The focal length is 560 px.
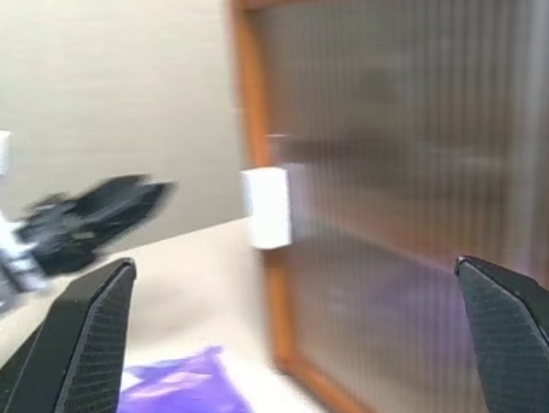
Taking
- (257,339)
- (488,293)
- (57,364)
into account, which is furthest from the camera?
(257,339)

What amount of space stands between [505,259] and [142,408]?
219mm

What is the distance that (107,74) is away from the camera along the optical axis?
2.761 ft

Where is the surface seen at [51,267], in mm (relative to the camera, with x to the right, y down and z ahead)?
(-163, 44, 397)

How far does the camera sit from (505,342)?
0.293ft

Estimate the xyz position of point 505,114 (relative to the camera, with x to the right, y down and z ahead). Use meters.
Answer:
(0.095, -0.038, 0.235)

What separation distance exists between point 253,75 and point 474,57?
0.570ft

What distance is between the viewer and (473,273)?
0.106m

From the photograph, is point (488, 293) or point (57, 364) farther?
point (488, 293)

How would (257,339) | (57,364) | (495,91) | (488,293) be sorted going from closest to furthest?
(57,364), (488,293), (495,91), (257,339)

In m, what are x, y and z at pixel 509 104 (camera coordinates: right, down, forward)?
(0.095, -0.041, 0.232)

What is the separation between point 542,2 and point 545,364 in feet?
0.563

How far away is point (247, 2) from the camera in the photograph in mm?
358

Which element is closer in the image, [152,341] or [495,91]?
[495,91]

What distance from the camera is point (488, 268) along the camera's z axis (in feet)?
0.336

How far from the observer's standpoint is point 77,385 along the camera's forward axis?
2.84 inches

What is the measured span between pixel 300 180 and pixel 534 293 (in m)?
0.299

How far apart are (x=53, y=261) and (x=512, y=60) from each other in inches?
12.68

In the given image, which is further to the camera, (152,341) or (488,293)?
(152,341)

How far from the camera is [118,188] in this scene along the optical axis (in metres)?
0.435

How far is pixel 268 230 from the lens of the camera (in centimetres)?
40.6

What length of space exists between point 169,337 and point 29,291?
0.172m

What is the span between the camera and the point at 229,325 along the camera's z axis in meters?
0.543
